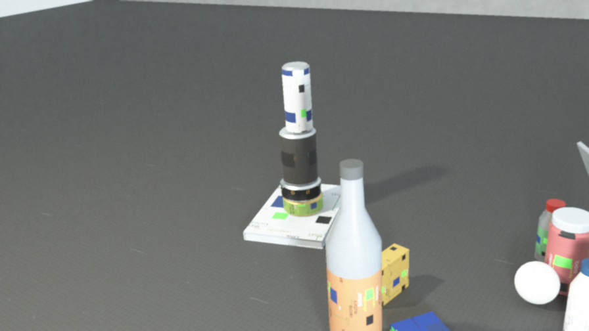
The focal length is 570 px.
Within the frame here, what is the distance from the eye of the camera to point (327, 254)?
2.539 ft

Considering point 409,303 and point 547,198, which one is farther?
point 547,198

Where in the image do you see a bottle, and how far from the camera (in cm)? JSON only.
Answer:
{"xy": [353, 259], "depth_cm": 74.3}

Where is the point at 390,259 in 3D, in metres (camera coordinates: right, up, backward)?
(0.155, -0.153, -0.924)

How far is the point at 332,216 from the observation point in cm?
118.2

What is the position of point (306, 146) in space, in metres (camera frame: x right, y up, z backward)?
(0.024, 0.037, -1.128)

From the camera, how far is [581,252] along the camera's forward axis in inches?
34.88

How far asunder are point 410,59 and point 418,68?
0.157m

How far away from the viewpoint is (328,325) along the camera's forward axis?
900mm

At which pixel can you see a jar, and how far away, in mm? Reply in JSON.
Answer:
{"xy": [567, 244], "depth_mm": 886}

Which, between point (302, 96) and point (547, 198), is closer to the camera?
point (302, 96)

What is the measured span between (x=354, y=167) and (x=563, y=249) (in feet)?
1.340

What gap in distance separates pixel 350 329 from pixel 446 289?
0.249m

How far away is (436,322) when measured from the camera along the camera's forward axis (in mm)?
853

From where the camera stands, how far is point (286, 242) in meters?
1.127

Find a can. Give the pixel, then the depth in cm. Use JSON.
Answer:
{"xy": [298, 157], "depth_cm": 113.3}

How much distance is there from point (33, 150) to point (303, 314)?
115.4 centimetres

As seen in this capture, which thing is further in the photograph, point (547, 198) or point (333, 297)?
point (547, 198)

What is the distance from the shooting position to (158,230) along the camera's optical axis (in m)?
1.212

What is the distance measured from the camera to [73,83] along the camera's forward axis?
94.89 inches

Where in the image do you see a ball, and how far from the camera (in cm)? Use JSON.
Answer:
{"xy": [537, 282], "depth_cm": 88.1}
